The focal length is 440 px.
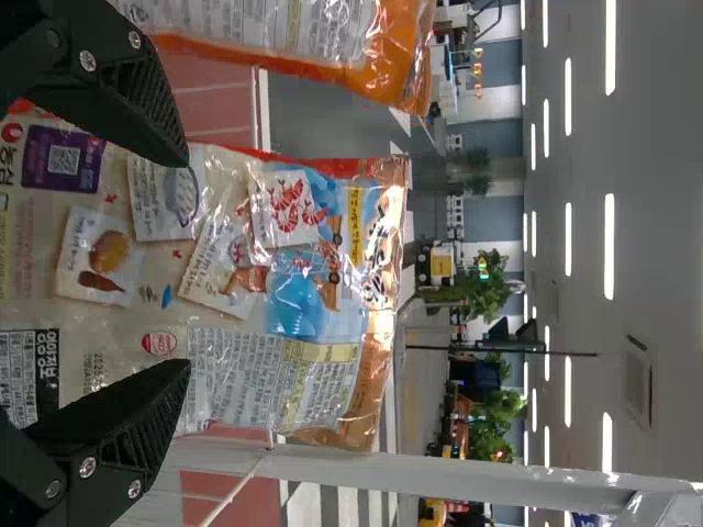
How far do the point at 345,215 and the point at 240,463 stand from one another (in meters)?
0.163

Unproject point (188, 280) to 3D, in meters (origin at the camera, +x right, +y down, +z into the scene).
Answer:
(-0.075, 0.009, 0.193)

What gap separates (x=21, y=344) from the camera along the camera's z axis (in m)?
0.180

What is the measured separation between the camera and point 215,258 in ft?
0.635

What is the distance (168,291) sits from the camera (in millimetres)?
192

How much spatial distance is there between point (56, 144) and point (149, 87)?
0.281 feet

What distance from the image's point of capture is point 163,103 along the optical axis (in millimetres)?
125

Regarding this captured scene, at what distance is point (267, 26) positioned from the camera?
0.654 ft

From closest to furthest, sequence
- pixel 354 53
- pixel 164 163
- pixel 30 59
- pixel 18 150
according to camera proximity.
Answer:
pixel 30 59 → pixel 164 163 → pixel 18 150 → pixel 354 53

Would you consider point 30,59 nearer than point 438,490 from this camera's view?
Yes

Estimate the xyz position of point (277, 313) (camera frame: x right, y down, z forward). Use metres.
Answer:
(-0.038, 0.025, 0.207)

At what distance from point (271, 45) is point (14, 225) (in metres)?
0.135

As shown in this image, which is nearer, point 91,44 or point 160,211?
point 91,44

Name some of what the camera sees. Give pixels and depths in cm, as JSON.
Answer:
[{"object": "Saewookkang bag", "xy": [253, 276], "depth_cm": 20.0}]

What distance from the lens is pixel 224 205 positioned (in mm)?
192

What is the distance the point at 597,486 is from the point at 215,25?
0.948ft

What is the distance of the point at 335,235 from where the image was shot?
212mm

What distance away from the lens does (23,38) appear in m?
0.081
